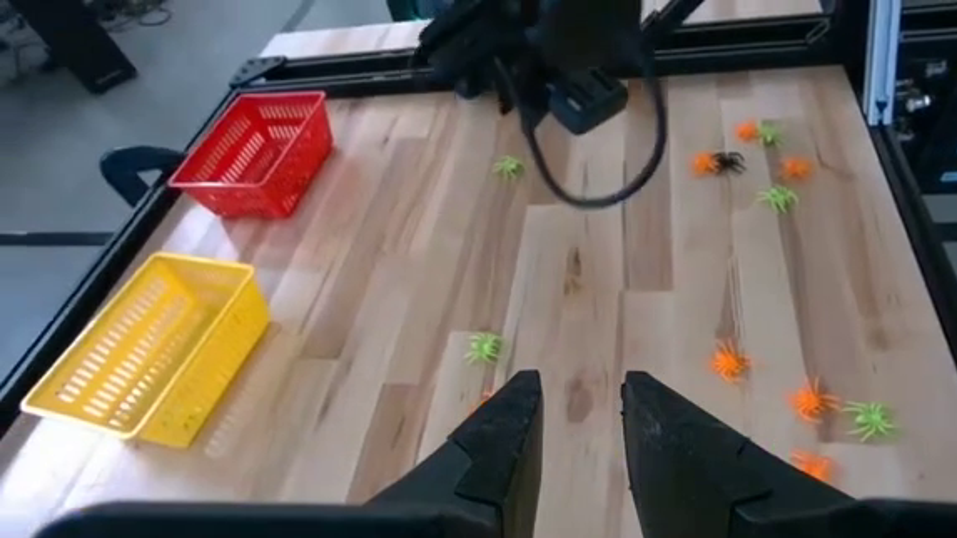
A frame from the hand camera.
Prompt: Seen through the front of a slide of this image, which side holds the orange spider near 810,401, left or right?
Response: Right

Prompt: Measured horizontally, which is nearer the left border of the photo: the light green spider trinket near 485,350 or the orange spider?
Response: The light green spider trinket

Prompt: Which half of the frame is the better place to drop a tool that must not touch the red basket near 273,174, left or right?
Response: Right

